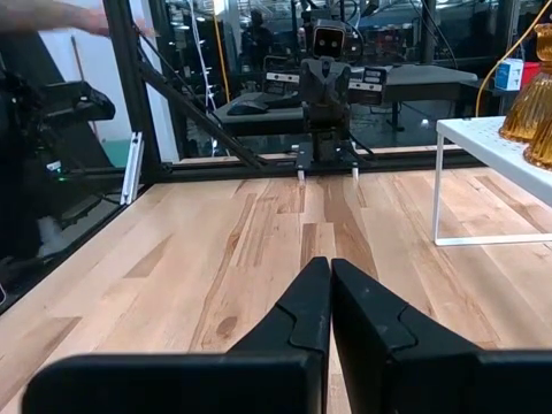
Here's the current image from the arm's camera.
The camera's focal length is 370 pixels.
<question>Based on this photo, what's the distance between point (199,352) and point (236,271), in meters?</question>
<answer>~0.130 meters.</answer>
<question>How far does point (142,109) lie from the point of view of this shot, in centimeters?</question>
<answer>~72.7 centimeters.</answer>
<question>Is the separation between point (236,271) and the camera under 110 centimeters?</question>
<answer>Yes.</answer>
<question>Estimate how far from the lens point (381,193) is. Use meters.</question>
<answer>~0.633 meters.</answer>
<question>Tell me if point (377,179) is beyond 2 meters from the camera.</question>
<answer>No.</answer>
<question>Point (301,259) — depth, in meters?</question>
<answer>~0.462 meters.</answer>
